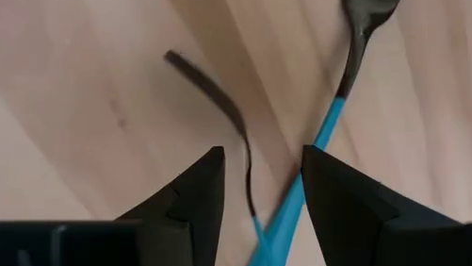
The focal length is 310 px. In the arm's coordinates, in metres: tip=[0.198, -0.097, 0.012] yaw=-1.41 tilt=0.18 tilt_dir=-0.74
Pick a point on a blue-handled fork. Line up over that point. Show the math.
Blue-handled fork: at (356, 37)
Spot straight below the gripper: (254, 133)
Error right in the image ≈ 0.041 m
Error up in the image ≈ 0.041 m
Image right, in the arm's axes = (cos(yaw), sin(yaw)) = (cos(-1.41), sin(-1.41)) = (0.160, -0.987)
Image up, in the arm's axes = (-sin(yaw), cos(yaw)) = (0.987, 0.160)
Move = error right · image right + error up · image up = 0.041 · (0.160, -0.987) + 0.041 · (0.987, 0.160) = (0.047, -0.034) m
Target = tip + move = (0.198, -0.097) + (0.047, -0.034) = (0.245, -0.131) m
Length of the move = √(0.047² + (-0.034)²) = 0.058 m
Lined up already (within 0.02 m)? 0.058 ≥ 0.02, so no
